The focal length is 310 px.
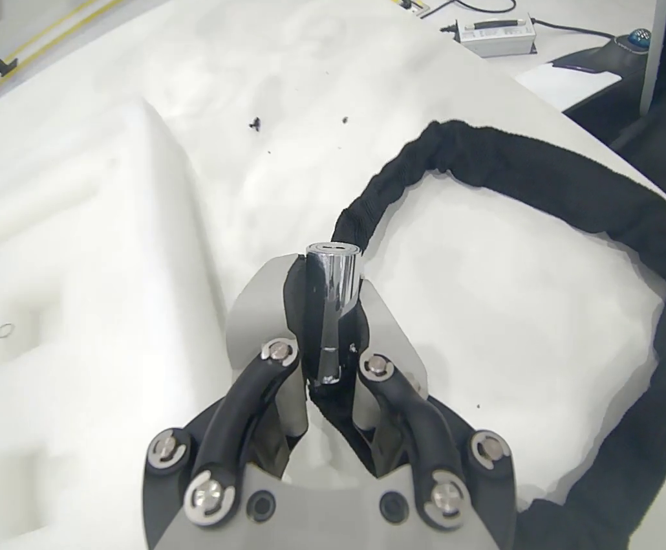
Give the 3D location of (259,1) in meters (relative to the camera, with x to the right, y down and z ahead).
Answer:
(-0.085, -0.316, 0.353)

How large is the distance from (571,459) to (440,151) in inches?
6.86

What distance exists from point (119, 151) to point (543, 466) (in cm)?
31.1

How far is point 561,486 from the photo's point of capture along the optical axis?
0.120m

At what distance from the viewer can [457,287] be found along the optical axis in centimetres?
16.8

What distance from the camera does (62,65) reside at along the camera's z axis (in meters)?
0.371

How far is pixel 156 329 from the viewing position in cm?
14.8

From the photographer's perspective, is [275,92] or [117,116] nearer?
[117,116]

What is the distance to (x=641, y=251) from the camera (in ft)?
0.479

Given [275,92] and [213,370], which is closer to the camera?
[213,370]

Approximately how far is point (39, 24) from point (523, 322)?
3304mm

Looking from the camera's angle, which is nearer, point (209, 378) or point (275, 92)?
point (209, 378)

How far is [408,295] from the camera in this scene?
0.171m

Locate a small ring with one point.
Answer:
(2, 332)

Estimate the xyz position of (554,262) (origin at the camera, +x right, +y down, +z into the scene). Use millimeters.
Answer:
(120, -7, 164)

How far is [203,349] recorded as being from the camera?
0.152 meters

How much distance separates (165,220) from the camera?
183 mm

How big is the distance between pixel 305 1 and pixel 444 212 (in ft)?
1.030
